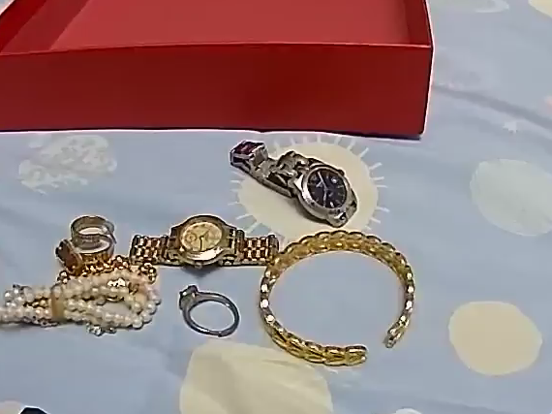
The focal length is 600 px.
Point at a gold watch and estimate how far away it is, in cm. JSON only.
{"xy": [199, 243], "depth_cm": 22.9}
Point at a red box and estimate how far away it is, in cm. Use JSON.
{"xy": [253, 15], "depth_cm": 37.4}
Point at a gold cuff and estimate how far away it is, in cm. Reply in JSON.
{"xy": [339, 238], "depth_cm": 24.1}
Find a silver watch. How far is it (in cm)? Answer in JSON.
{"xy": [318, 186], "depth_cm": 24.8}
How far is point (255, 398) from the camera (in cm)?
19.3
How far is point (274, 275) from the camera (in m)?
0.23
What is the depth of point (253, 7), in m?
0.38
